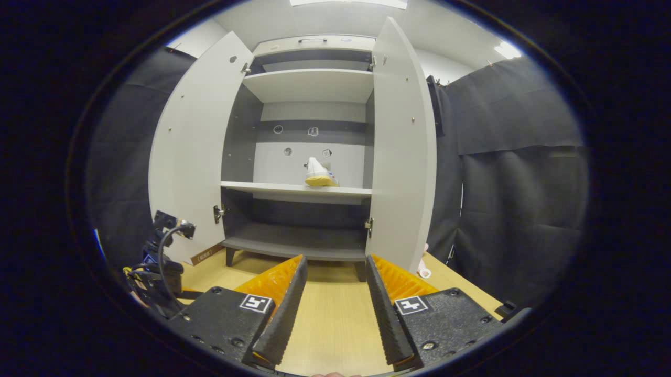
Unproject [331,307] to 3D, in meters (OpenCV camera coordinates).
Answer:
(-0.013, 0.336, 0.336)

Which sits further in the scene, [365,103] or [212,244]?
[365,103]

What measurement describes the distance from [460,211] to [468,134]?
1.988 ft

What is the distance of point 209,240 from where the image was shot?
14.41 inches

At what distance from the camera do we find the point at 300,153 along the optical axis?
70.0 centimetres

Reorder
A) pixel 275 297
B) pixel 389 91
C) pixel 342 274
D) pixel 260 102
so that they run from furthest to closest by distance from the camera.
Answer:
pixel 260 102 > pixel 342 274 > pixel 389 91 > pixel 275 297

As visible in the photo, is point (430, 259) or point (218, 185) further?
point (430, 259)

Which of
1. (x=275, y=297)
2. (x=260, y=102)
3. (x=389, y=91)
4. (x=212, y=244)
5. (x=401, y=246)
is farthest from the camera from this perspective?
(x=260, y=102)

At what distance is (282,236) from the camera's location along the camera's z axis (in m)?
0.535

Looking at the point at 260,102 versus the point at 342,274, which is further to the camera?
the point at 260,102

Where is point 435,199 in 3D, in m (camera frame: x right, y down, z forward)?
(0.632, 0.047, 0.938)

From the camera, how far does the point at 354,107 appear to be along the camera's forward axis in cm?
67.4

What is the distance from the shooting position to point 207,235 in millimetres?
359

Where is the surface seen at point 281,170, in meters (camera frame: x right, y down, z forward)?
(-0.240, -0.112, 0.708)

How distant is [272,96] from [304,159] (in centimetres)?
37.6

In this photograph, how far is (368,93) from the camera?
0.564m

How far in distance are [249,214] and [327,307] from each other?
529 mm

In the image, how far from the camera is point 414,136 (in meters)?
0.211

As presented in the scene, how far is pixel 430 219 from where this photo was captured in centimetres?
18.8

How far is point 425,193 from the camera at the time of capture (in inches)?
7.32

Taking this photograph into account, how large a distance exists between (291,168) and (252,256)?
0.450 metres

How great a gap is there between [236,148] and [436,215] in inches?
45.66
